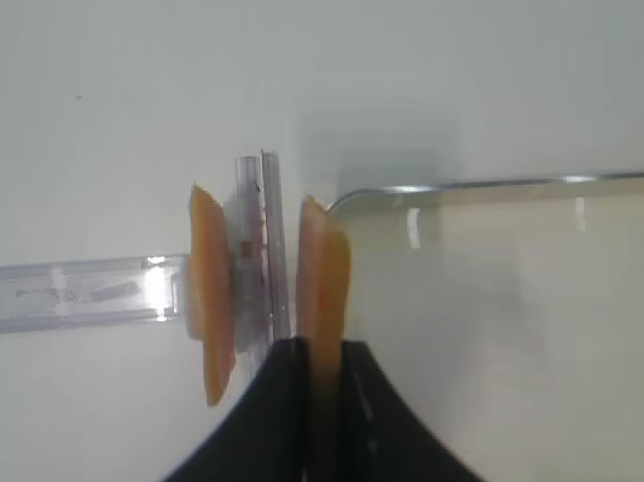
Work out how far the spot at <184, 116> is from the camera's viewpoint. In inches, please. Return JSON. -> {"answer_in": 12.3}
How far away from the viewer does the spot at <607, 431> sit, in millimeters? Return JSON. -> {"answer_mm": 333}
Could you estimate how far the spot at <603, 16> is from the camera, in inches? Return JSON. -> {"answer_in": 12.8}
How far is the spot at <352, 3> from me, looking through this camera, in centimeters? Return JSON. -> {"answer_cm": 31.7}
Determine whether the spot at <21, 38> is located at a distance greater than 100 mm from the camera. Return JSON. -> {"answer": true}
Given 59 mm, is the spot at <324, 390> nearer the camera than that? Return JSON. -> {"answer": false}
